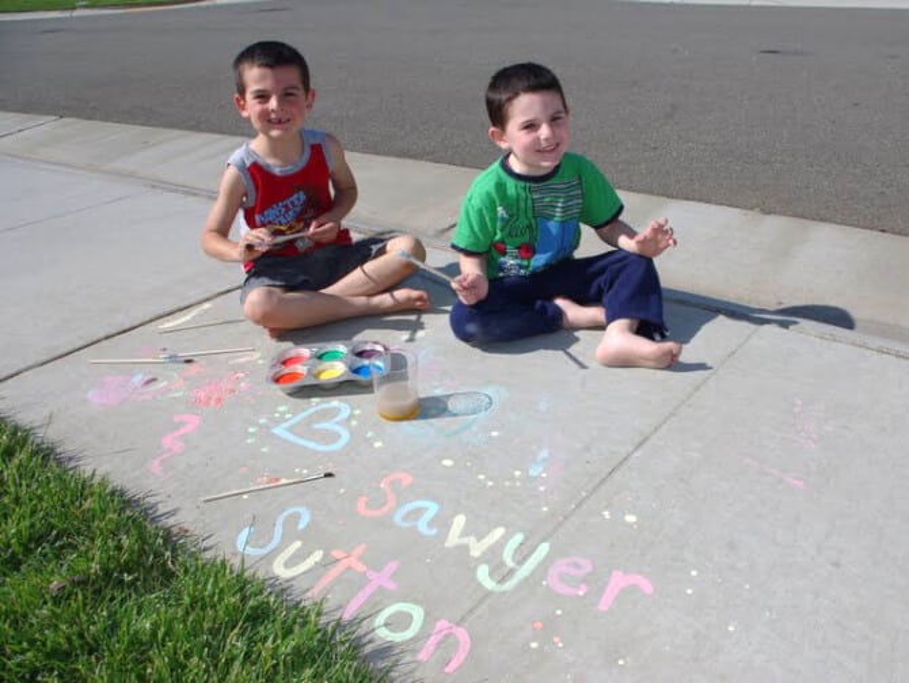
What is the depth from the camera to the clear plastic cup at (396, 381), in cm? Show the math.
Edges: (392, 350), (398, 421)
True size parallel to the image plane ~ 22.0 cm
Size in the image = sqrt((398 - 392)**2 + (421 - 350)**2) = 71 px
Focal length ~ 870 px
Depth = focal length * true size / size in the image = 870 * 22.0 / 71 = 269.6 cm
